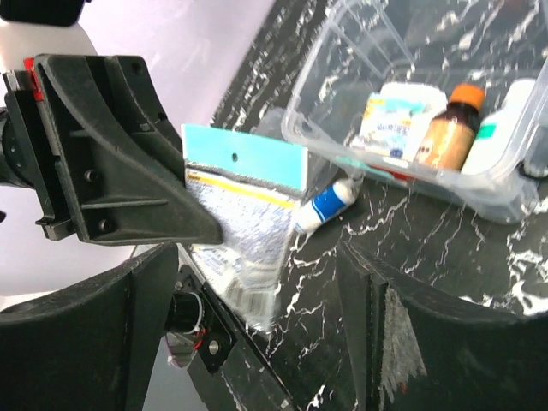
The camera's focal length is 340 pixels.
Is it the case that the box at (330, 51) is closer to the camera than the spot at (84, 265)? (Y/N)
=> Y.
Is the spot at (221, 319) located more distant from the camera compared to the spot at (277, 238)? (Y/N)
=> Y.
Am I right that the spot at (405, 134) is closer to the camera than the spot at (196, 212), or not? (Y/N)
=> N.
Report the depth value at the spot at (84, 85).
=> 16.8 cm.
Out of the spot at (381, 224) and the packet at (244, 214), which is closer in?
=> The packet at (244, 214).
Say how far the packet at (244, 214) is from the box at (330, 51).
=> 26.6 cm.
